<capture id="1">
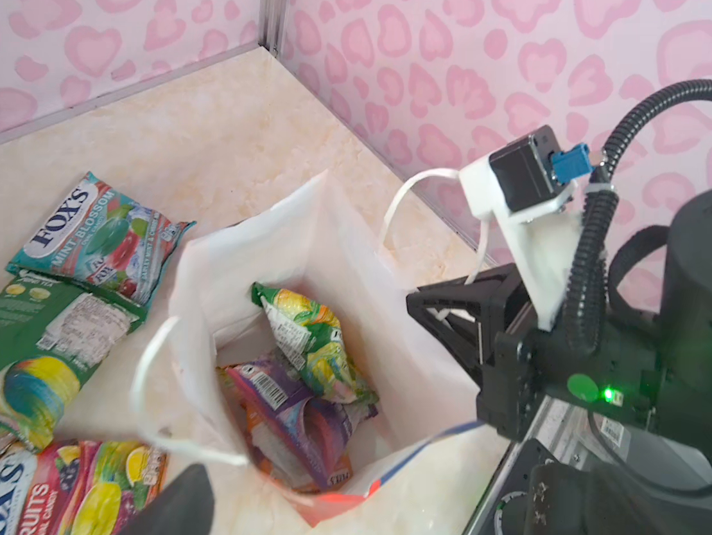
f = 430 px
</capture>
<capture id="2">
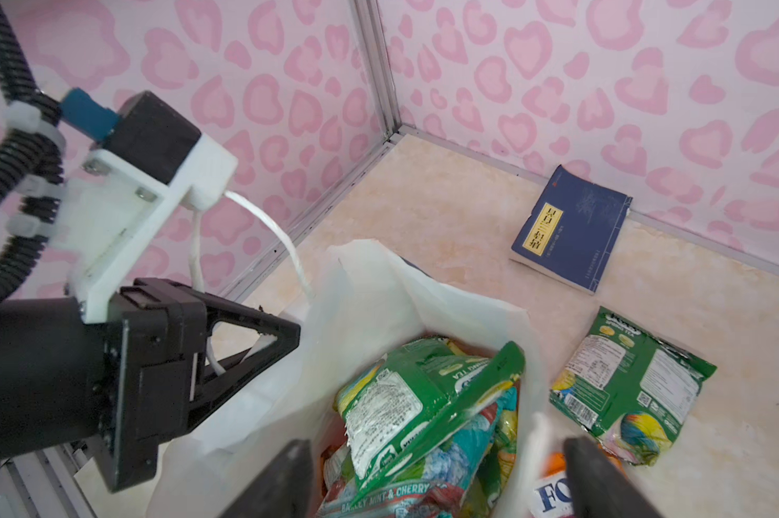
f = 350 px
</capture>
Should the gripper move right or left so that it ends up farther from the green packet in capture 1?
Right.
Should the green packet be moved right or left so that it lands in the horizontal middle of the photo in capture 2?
Left.
